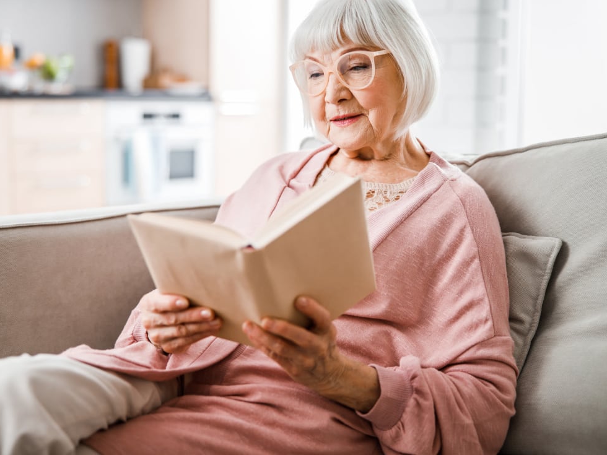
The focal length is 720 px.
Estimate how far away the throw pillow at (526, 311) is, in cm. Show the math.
Edges: (507, 232), (519, 372)
Real span ≈ 25.6 cm
Span in the image = √((519 - 507)² + (372 - 232)²) = 141 px
Distance = focal length · real span / span in the image = 720 · 25.6 / 141 = 130.7 cm
